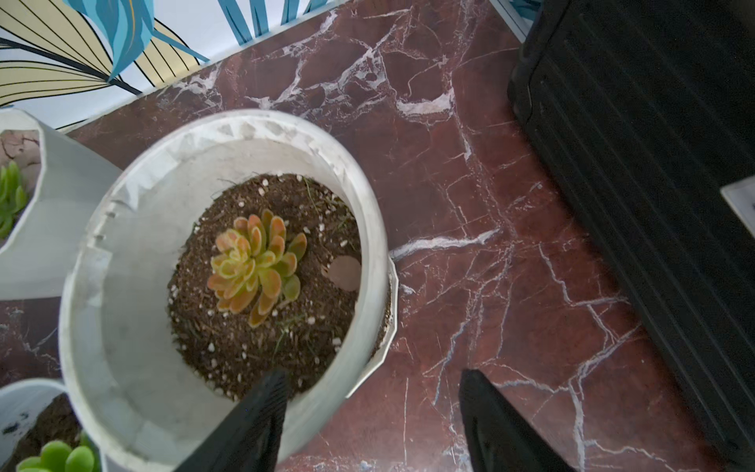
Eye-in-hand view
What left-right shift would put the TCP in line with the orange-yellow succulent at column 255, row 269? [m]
0.07 to the left
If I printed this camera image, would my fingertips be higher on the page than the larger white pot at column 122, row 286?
no
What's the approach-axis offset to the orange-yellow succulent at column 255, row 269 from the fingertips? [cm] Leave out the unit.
7
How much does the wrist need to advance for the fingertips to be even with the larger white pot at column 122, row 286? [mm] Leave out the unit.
61
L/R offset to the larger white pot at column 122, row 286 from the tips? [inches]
6 to the left
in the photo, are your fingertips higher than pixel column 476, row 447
yes
